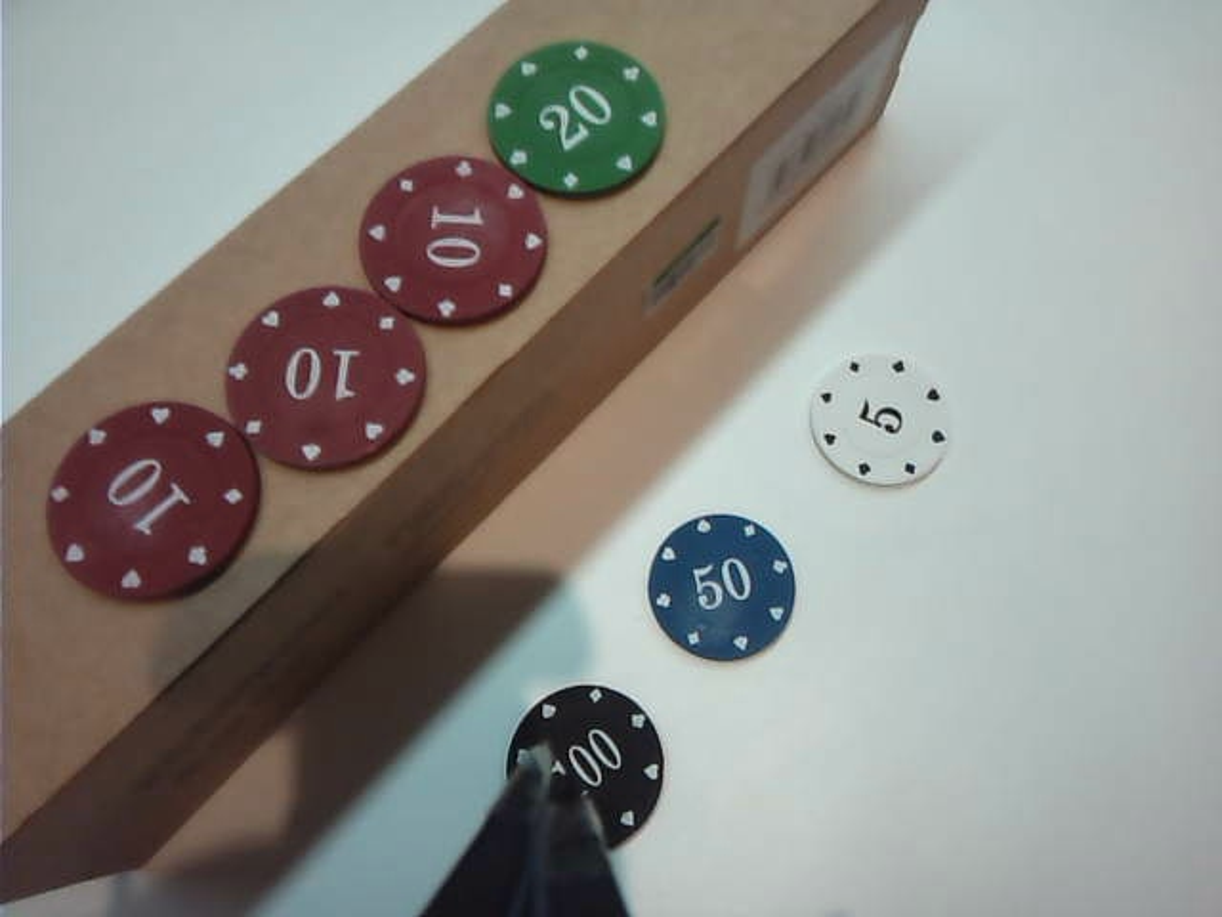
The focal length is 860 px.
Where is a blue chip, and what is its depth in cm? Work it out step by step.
Location: (724, 587)
Edges: (648, 588), (795, 588)
Span in pixels = 795 − 648 = 147 px
Physical span ≈ 3.9 cm
Depth = focal length × physical span / span in pixels = 860 × 3.9 / 147 = 22.8 cm
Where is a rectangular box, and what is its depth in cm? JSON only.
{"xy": [442, 488], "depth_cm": 19.3}
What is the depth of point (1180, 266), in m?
0.257
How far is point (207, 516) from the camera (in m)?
0.162
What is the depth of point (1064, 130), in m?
0.270
